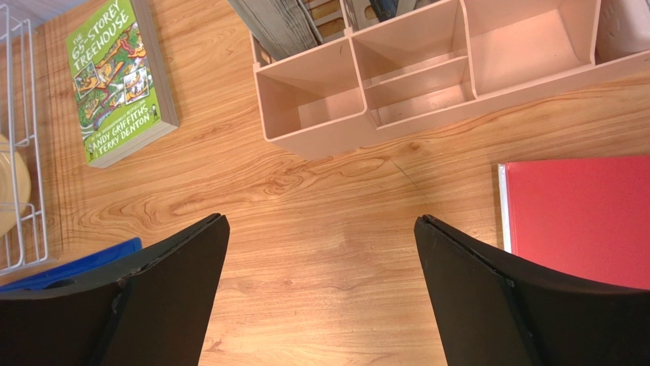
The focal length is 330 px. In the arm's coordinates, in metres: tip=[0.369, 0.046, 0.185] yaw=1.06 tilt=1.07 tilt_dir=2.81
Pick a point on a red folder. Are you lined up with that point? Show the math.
Red folder: at (574, 200)
Going straight down, the gripper lands at: (379, 227)
Offset right in the image: about 0.151 m
Offset up in the image: about 0.018 m
Image right, in the arm's axes = (cos(yaw), sin(yaw)) = (cos(1.06), sin(1.06)) = (0.489, 0.872)
Image up, in the arm's axes = (-sin(yaw), cos(yaw)) = (-0.872, 0.489)
Move = offset right * image right + offset up * image up = 0.151 * (0.489, 0.872) + 0.018 * (-0.872, 0.489) = (0.058, 0.140) m
Target = tip + move = (0.369, 0.046) + (0.058, 0.140) = (0.427, 0.186) m
Distance to move = sqrt(0.058^2 + 0.140^2) = 0.152 m
Lined up (within 0.02 m)? 0.152 >= 0.02, so no
